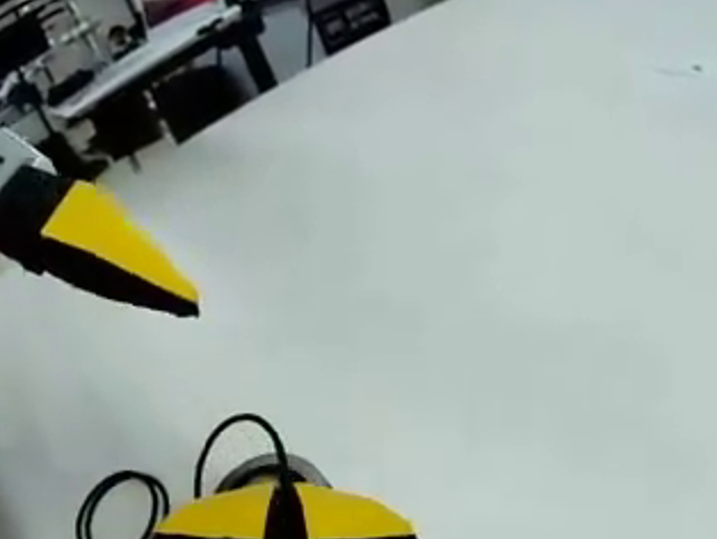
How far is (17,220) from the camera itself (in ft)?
0.349

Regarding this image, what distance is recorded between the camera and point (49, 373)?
25.1 centimetres

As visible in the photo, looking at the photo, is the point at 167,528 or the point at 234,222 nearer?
the point at 167,528

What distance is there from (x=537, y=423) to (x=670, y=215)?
0.134 meters

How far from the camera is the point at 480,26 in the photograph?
54.6cm

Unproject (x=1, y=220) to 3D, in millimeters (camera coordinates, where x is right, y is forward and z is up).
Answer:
(-98, 107, 13)

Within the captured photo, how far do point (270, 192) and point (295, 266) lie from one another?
99 mm

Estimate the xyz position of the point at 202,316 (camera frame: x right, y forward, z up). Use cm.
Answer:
(-8.5, 25.6, -2.6)

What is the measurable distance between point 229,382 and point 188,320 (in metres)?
0.061

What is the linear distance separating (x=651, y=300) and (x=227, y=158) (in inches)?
14.55

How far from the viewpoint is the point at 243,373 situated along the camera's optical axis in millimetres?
215

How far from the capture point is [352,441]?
0.567 feet

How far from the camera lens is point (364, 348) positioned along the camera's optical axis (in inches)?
8.16

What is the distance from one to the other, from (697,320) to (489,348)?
91mm

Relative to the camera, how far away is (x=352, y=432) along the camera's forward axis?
17.6 cm

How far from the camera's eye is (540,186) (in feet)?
0.852

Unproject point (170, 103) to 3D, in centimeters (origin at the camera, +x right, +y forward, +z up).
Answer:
(-85.1, 201.0, 76.3)

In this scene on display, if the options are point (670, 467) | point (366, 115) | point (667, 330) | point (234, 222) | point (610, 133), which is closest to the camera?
point (670, 467)

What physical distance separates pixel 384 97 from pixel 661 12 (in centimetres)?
37.8

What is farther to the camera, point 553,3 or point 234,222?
point 553,3

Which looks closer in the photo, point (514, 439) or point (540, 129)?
point (514, 439)

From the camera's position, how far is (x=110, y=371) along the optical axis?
0.239 m

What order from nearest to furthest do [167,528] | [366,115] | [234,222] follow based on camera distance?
[167,528] → [234,222] → [366,115]
